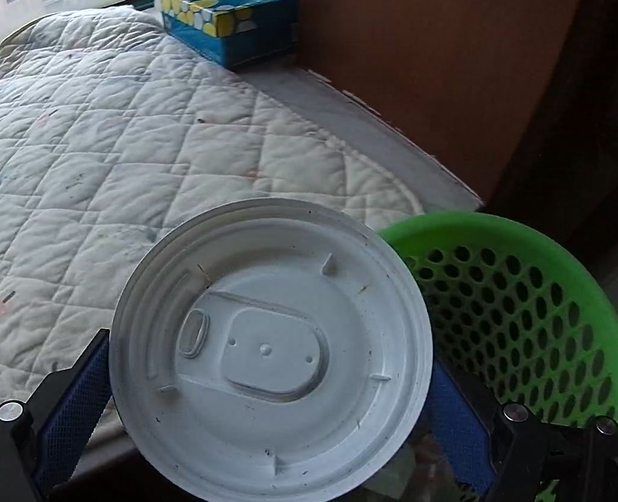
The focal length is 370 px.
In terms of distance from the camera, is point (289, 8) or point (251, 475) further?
point (289, 8)

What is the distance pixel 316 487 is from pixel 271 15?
484 millimetres

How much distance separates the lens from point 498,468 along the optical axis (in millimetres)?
63

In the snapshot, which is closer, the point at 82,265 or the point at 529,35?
the point at 529,35

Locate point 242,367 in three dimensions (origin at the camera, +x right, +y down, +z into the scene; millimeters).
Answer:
(-19, 35, 106)

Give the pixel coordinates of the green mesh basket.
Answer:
(530, 299)

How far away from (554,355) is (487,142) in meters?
0.194

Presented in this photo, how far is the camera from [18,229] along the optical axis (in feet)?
0.873

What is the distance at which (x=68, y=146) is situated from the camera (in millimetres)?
331

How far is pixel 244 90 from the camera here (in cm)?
39.9

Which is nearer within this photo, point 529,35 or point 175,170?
point 529,35

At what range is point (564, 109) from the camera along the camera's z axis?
23.2cm

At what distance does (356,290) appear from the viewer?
0.114 metres

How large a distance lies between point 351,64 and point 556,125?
230mm

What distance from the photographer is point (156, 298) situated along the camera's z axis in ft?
0.354

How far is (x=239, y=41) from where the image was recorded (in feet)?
1.321

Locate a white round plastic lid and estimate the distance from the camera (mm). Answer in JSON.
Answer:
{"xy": [272, 360], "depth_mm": 107}

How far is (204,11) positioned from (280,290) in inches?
16.31

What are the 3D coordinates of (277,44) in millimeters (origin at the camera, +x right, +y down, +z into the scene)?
(-37, -278, 442)
